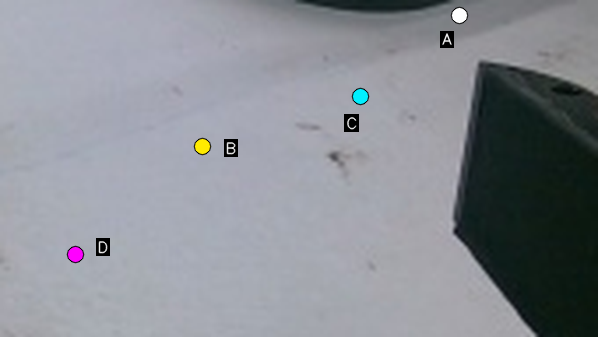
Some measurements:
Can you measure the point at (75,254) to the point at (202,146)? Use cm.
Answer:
6.1 cm
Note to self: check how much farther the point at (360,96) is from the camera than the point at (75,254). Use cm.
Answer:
8.6 cm
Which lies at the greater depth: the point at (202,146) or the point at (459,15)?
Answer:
The point at (459,15)
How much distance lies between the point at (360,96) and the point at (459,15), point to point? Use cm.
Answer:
8.9 cm
